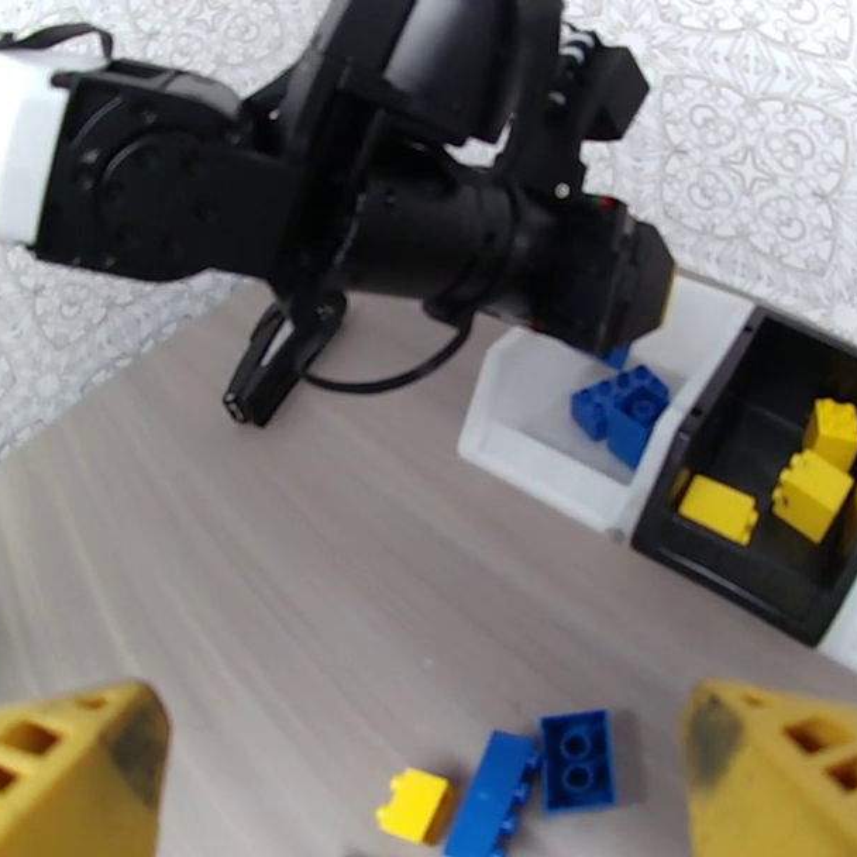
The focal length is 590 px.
Question: With x increasing rightward in the image, would sorting the list [the blue brick near (578,778), the yellow lego near (711,503)] by descending x leave it unchanged?
1. yes
2. no
Answer: 2. no

Question: Would moving the yellow lego near (711,503) rightward in the camera view bring it horizontally closer to the blue brick near (578,778)?
1. no
2. yes
Answer: 1. no

